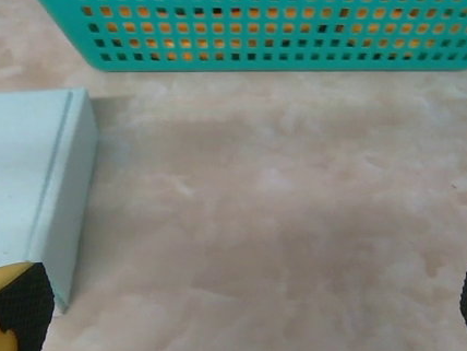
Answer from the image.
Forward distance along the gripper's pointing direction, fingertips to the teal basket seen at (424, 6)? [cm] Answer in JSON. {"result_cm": 18.6}
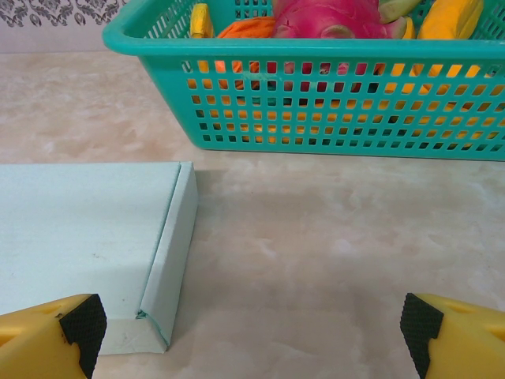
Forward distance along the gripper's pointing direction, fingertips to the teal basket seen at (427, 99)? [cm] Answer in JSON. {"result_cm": 13.4}
